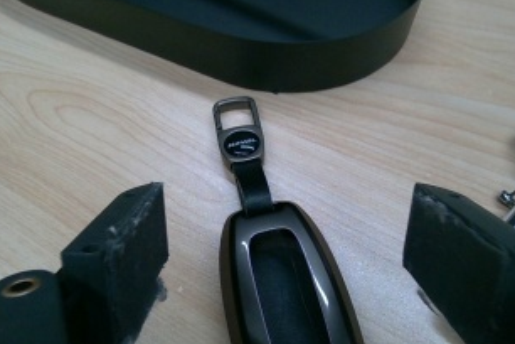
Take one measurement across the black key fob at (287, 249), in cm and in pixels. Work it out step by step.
Actual size ≈ 3.7 cm
Edges: (222, 267), (324, 240)
Apparent size = sqrt((324 - 222)^2 + (267 - 240)^2) = 106 px
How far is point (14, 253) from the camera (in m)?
0.145
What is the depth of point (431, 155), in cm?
16.6
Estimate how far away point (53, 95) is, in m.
0.192
